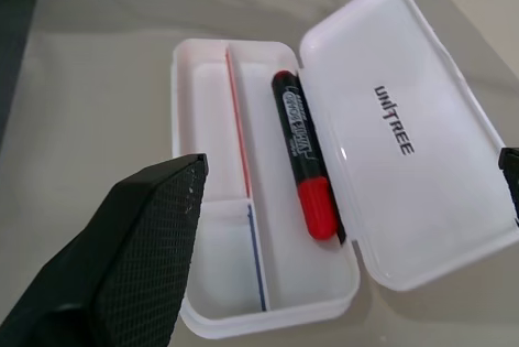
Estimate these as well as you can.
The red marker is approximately 1.7 cm in width.
